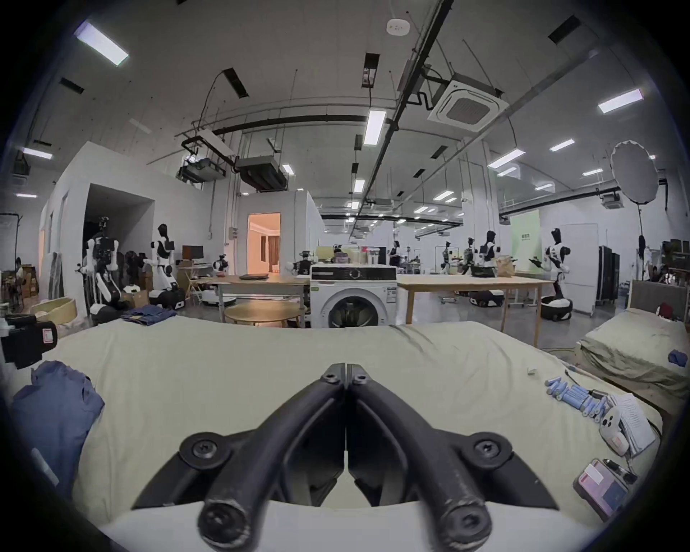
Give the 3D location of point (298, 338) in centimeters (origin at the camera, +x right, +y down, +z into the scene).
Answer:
(-18.9, 25.4, 79.4)

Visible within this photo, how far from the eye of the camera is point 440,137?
18.032ft

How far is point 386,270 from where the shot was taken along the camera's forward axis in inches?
53.53

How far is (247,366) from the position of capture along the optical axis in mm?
527

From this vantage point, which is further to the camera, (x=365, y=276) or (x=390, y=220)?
(x=390, y=220)

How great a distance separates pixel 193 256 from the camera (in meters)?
4.36

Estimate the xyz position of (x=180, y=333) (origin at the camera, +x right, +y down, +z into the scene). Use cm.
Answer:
(-72.2, 25.1, 68.2)

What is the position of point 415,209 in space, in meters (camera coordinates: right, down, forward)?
(3.048, -2.849, 8.152)

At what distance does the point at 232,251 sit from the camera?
5.79 meters

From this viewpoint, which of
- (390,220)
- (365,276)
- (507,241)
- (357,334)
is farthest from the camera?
(390,220)

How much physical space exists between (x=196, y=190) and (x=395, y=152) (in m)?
7.26

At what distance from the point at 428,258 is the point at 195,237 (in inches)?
306.33

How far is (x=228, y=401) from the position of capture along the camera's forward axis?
1.167 ft

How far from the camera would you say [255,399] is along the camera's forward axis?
1.250 feet

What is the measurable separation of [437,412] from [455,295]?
511.2 cm

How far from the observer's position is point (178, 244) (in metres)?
4.13

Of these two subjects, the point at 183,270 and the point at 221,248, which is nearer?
the point at 183,270

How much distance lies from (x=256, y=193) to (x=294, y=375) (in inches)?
267.76

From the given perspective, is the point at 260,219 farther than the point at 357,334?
Yes

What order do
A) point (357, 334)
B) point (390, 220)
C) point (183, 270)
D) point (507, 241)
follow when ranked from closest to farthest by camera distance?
point (357, 334) < point (183, 270) < point (507, 241) < point (390, 220)

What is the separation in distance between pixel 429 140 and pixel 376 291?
7251 millimetres

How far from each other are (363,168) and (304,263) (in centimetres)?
744.2

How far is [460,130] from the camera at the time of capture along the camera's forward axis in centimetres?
485.4
